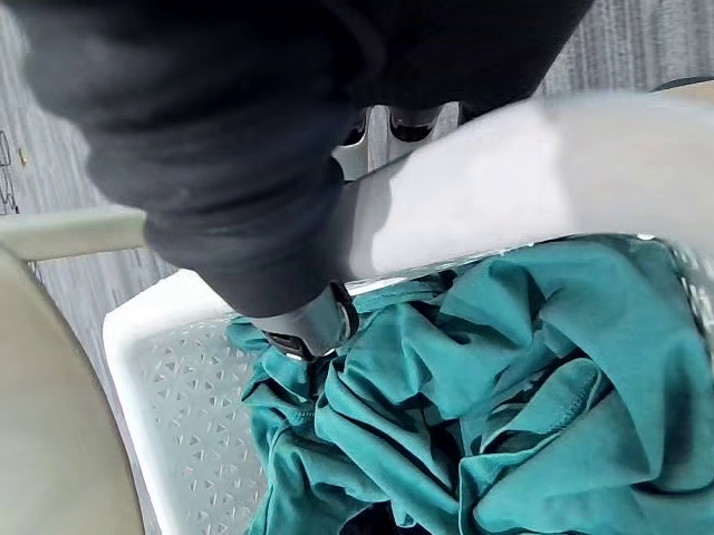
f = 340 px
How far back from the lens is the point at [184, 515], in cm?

20.3 centimeters

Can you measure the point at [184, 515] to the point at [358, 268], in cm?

21.4 centimeters

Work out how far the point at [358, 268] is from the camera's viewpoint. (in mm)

84 millimeters

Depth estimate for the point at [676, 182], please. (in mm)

61 millimeters

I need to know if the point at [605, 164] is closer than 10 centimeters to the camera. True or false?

True

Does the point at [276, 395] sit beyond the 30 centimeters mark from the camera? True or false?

False

